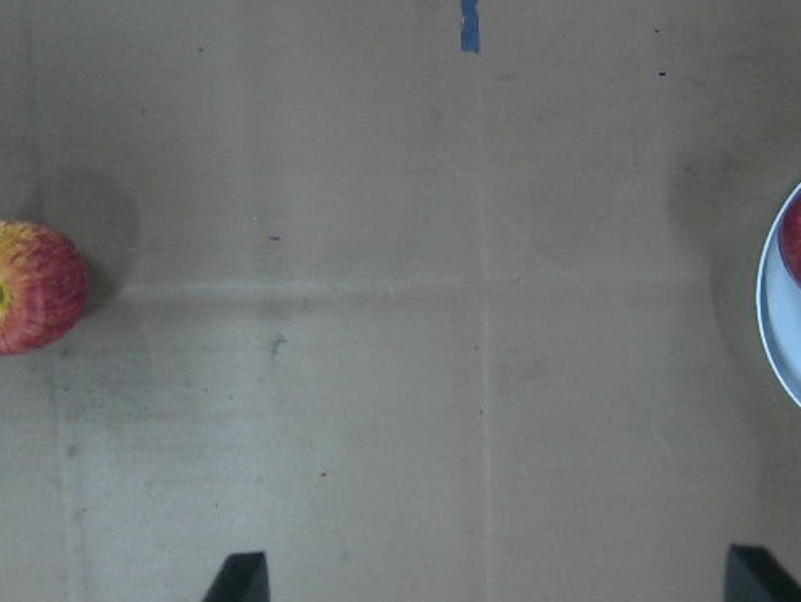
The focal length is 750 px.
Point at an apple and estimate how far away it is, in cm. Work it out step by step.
Position in the image: (12, 281)
Opposite edges: (12, 221), (12, 352)
Size in the image = 352 − 221 = 131 px
True size ≈ 6.7 cm
Depth = focal length × true size / size in the image = 750 × 6.7 / 131 = 38.4 cm
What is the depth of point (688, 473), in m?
0.45
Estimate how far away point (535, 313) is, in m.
0.44
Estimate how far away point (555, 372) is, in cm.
44.0
